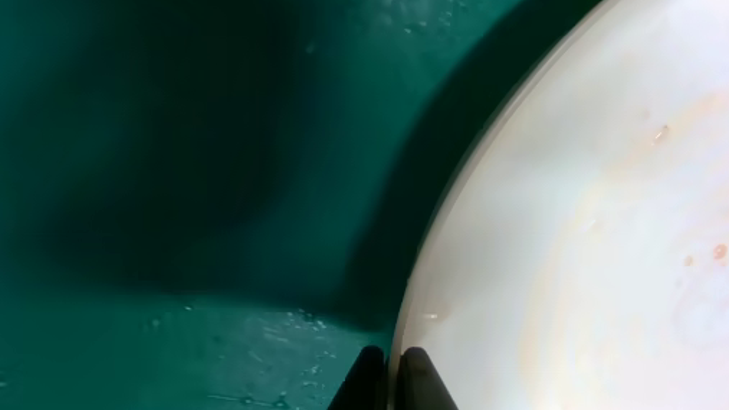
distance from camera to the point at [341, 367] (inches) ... 4.3
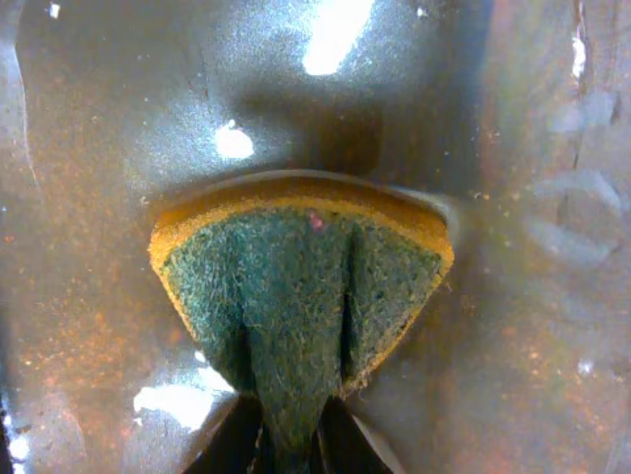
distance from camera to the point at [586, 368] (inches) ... 4.0
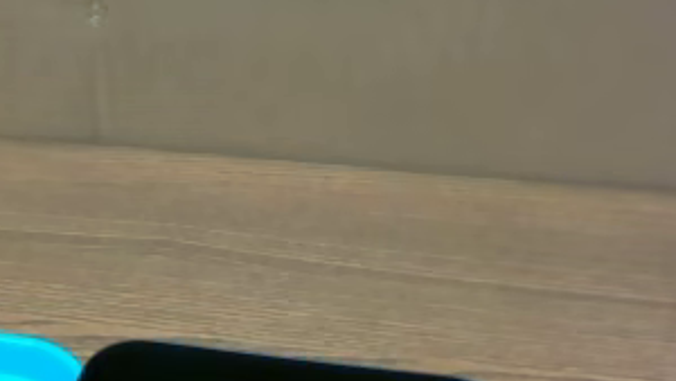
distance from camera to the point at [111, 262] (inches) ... 18.3
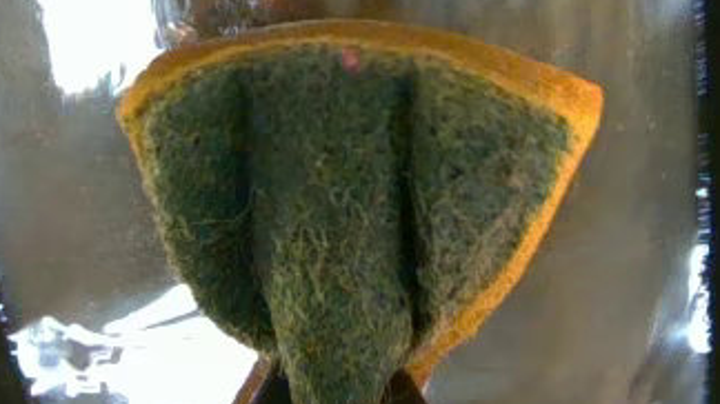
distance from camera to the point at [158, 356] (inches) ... 7.0
